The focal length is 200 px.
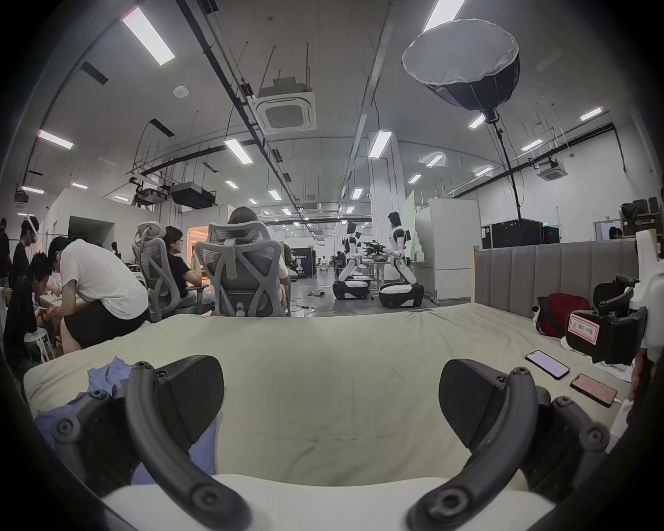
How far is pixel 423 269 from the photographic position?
3371 mm

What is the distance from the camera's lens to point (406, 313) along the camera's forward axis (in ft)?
3.491

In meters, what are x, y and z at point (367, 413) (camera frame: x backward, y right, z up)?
(-0.324, 0.070, -0.301)

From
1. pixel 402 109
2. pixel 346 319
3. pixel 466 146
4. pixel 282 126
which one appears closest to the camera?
pixel 346 319

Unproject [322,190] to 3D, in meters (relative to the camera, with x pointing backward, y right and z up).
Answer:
(-7.812, -0.421, 3.145)

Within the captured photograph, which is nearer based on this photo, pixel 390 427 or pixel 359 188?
pixel 390 427

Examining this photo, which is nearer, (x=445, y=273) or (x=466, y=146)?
(x=445, y=273)

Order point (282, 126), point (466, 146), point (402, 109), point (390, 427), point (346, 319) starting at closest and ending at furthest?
point (390, 427)
point (346, 319)
point (282, 126)
point (402, 109)
point (466, 146)

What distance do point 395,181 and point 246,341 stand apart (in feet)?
20.478

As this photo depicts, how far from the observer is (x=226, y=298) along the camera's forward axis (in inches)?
42.28

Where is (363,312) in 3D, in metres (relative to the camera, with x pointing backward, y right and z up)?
(-2.861, 0.468, -0.695)

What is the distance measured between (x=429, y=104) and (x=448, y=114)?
30.06 inches

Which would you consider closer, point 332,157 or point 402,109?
point 402,109

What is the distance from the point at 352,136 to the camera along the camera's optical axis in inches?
208.50

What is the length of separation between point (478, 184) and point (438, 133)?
8.686ft

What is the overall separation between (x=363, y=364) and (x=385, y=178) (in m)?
6.222

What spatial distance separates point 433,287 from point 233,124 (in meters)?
5.432

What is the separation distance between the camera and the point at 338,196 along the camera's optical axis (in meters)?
7.798

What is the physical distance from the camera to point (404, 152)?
5.792 meters

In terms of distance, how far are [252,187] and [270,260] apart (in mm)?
6972

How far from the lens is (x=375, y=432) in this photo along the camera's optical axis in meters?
0.269

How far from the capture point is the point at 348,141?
554.2 centimetres

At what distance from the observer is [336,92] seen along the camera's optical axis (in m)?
3.399
